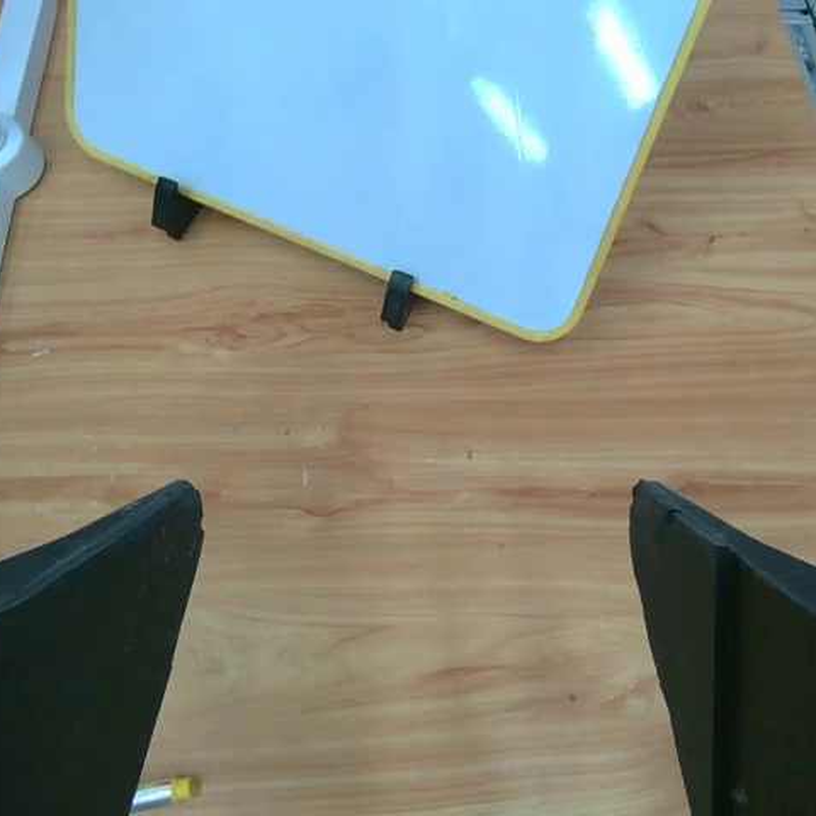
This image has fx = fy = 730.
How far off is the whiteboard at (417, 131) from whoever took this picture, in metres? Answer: That's 0.389m.
